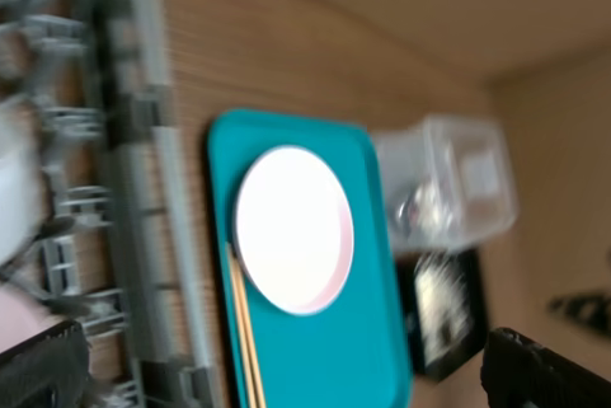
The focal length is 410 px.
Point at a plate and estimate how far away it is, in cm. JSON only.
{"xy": [292, 210], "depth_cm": 48.2}
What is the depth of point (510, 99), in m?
1.085
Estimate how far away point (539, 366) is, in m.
0.075
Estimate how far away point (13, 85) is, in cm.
29.5
